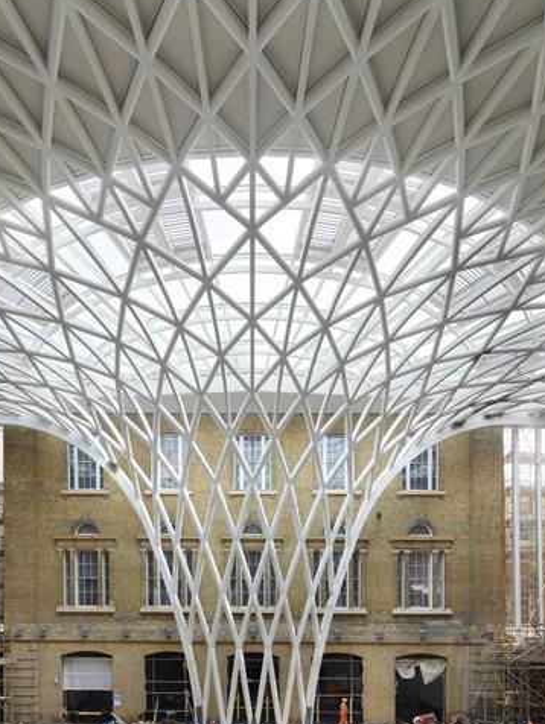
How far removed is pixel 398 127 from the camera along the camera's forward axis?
61.6ft

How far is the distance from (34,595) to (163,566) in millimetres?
11134

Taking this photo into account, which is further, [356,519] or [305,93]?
[356,519]

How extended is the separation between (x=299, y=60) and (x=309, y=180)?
2989mm

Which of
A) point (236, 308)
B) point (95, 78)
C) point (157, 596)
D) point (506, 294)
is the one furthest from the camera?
point (157, 596)

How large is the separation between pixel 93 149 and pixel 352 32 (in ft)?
22.0

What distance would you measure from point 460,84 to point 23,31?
876 centimetres

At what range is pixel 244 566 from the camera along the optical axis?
31.2 metres

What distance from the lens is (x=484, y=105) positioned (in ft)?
55.9

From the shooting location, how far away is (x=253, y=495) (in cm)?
3141

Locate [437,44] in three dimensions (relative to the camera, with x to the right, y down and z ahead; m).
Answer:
(3.45, -6.64, 16.08)

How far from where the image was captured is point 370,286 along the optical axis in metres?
30.6

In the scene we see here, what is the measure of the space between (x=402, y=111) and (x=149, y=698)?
32.2m

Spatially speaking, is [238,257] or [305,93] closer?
[305,93]

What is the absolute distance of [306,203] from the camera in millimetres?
23686

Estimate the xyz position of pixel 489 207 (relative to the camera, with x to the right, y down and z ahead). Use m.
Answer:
(5.88, -4.18, 20.71)

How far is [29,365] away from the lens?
3342 cm

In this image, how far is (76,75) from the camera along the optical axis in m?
16.7

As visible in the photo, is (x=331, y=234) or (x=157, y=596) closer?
(x=331, y=234)

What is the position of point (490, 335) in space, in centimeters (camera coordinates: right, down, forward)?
(821, -99, 2856)

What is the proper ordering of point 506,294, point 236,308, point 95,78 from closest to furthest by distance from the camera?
point 95,78 < point 236,308 < point 506,294

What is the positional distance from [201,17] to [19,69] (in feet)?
12.8

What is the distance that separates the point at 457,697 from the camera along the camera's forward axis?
3784cm
